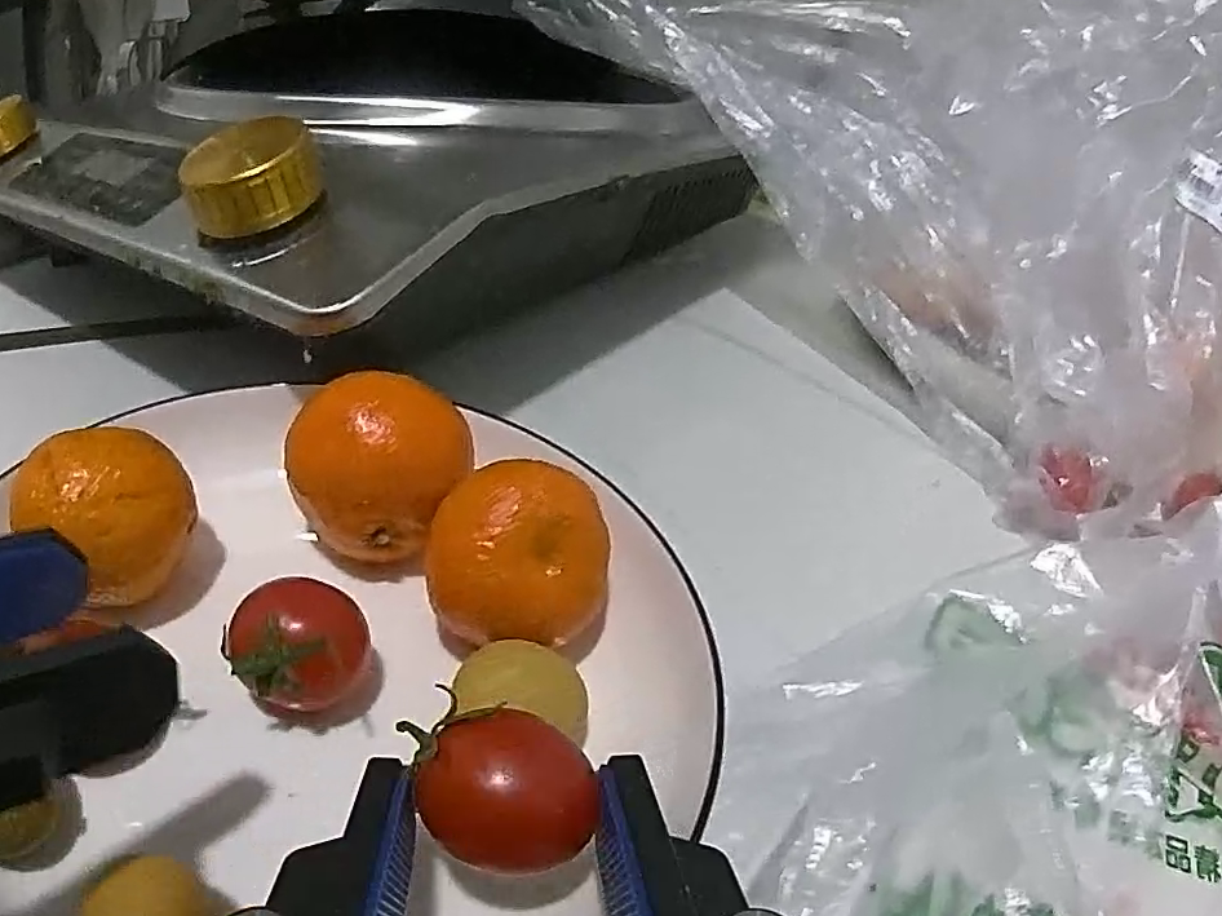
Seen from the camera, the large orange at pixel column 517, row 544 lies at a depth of 15.4 centimetres.
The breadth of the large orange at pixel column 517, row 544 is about 3.7 centimetres.
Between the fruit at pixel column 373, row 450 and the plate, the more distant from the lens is the fruit.
